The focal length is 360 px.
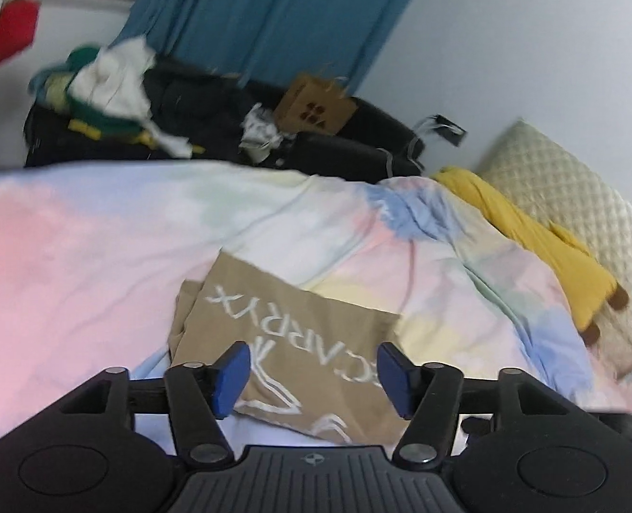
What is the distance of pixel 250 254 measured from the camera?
0.523 metres

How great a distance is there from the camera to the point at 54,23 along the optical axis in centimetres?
95.7

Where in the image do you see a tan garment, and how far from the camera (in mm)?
(292,328), 400 mm

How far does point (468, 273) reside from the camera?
79.7 centimetres

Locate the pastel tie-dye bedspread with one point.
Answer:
(49,256)

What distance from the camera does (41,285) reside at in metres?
0.310

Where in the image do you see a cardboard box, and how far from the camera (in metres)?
(316, 106), 1.633 metres

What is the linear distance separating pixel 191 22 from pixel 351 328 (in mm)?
1567

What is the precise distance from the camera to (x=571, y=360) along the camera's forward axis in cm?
61.5

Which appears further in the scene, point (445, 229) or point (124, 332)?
point (445, 229)

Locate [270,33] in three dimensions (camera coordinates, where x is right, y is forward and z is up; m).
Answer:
(-0.224, 1.514, 1.118)

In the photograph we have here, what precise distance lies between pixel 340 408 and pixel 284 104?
63.66 inches

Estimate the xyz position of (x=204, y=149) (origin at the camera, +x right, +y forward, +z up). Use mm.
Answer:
(-365, 1092, 353)

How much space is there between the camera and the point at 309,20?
155.8 centimetres

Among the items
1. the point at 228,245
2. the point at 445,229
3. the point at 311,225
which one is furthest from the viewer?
the point at 445,229

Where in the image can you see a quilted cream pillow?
(598, 228)

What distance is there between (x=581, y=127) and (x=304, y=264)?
1223 millimetres

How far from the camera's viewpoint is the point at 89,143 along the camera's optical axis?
2.967 ft

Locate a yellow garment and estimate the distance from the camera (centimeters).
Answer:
(546, 242), 93.5 centimeters

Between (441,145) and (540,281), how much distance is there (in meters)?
0.969

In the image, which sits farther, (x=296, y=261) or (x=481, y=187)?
(x=481, y=187)

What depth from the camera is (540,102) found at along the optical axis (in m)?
1.126
